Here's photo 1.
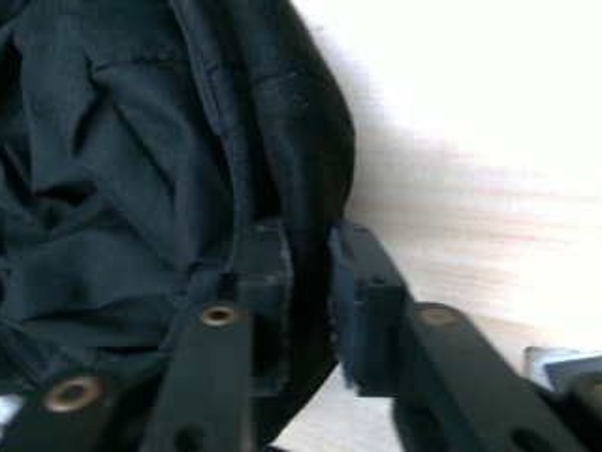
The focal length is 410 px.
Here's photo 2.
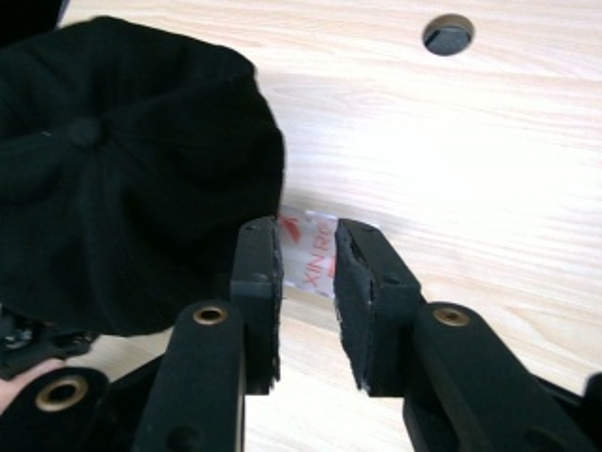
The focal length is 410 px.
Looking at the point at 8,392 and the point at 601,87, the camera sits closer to the point at 8,392.
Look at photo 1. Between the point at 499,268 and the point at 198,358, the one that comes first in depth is the point at 198,358.
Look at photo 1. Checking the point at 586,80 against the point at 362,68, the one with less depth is the point at 586,80.
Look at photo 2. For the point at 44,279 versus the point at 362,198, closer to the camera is the point at 44,279.
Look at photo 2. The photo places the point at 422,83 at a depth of 420 mm.
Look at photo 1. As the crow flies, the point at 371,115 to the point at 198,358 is 119 mm.
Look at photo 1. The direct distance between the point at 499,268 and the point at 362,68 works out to 86 mm.
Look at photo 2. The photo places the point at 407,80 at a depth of 424 mm.
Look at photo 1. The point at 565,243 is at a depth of 135 mm.
